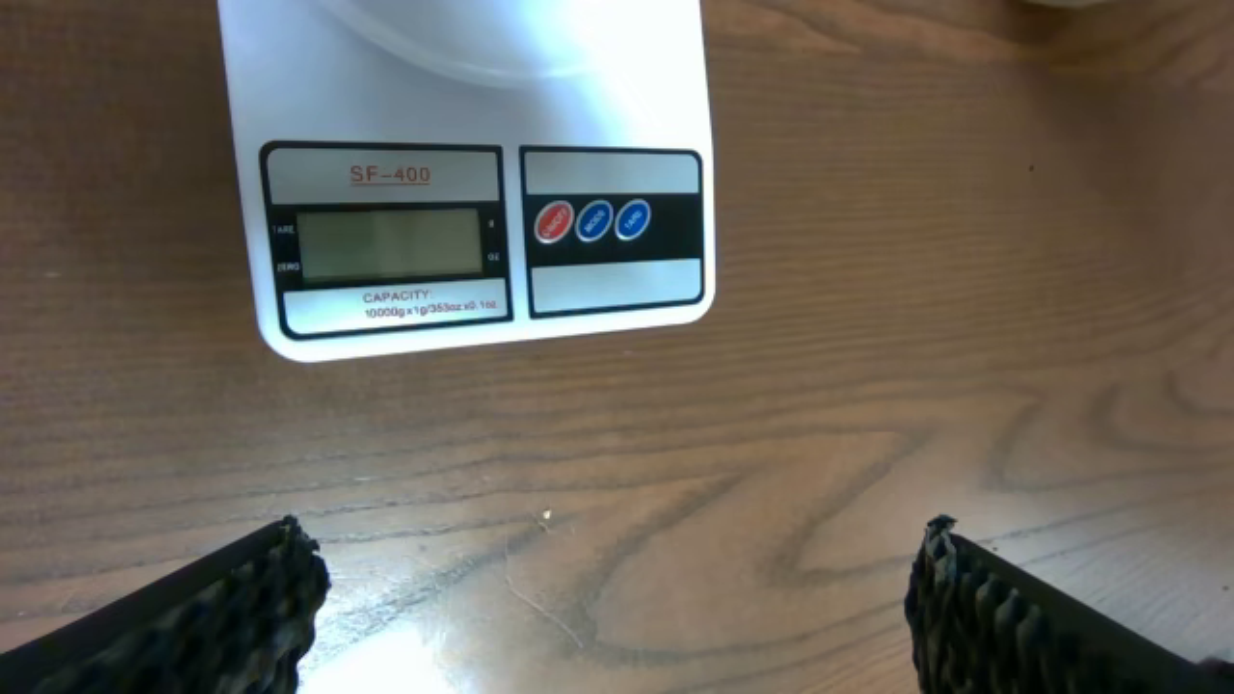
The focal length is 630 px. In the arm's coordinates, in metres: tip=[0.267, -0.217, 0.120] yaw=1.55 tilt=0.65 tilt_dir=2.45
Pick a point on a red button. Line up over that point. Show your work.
Red button: pixel (554, 220)
Where the gripper would land: (454, 459)
Gap right in the image ≈ 0.026 m
Gap up in the image ≈ 0.080 m
Image right, in the arm's axes = (cos(yaw), sin(yaw)) = (cos(1.55), sin(1.55)) = (0.021, 1.000)
Image up, in the arm's axes = (-sin(yaw), cos(yaw)) = (-1.000, 0.021)
Move = gap right × image right + gap up × image up = 0.026 × (0.021, 1.000) + 0.080 × (-1.000, 0.021) = (-0.079, 0.028) m
Target = tip + move = (0.267, -0.217) + (-0.079, 0.028) = (0.188, -0.189) m
Length of the move = √((-0.079)² + 0.028²) = 0.084 m
Lined up already (within 0.02 m)? 0.084 ≥ 0.02, so no
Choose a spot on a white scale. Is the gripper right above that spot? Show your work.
White scale: pixel (473, 133)
Where the gripper would land: (454, 459)
Gap right in the image ≈ -0.001 m
Gap up in the image ≈ 0.103 m
Image right, in the arm's axes = (cos(yaw), sin(yaw)) = (cos(1.55), sin(1.55)) = (0.021, 1.000)
Image up, in the arm's axes = (-sin(yaw), cos(yaw)) = (-1.000, 0.021)
Move = gap right × image right + gap up × image up = -0.001 × (0.021, 1.000) + 0.103 × (-1.000, 0.021) = (-0.103, 0.001) m
Target = tip + move = (0.267, -0.217) + (-0.103, 0.001) = (0.164, -0.216) m
Length of the move = √((-0.103)² + 0.001²) = 0.103 m
Lined up (within 0.02 m)? 0.103 ≥ 0.02, so no
